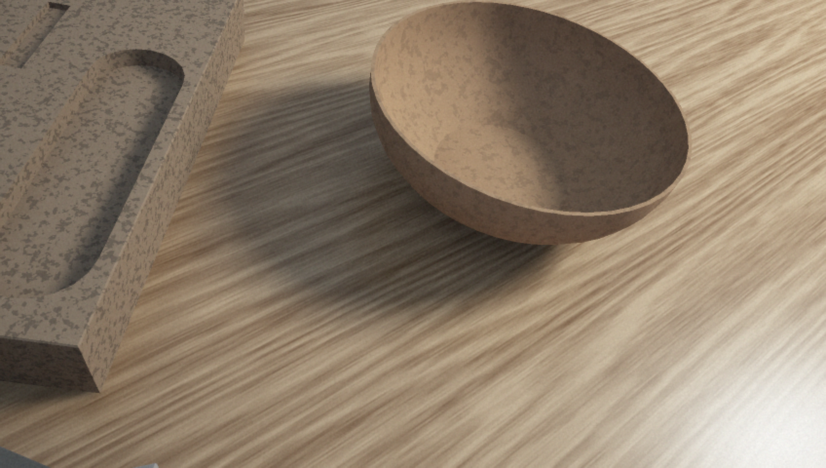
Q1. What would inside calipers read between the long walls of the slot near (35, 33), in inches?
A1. about 0.4 inches

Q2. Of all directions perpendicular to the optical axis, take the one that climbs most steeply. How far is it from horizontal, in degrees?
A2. about 41°

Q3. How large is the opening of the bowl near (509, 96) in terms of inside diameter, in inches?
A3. about 5.5 inches

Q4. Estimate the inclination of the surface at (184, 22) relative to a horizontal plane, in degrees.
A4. about 0°

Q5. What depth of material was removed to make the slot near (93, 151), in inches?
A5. about 0.3 inches

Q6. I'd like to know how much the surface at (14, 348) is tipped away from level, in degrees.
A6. about 90°

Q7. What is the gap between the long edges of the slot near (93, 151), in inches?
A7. about 1.5 inches

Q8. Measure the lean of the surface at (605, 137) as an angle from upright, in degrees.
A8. about 46°

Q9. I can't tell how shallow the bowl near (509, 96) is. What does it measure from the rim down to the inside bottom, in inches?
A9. about 1.9 inches

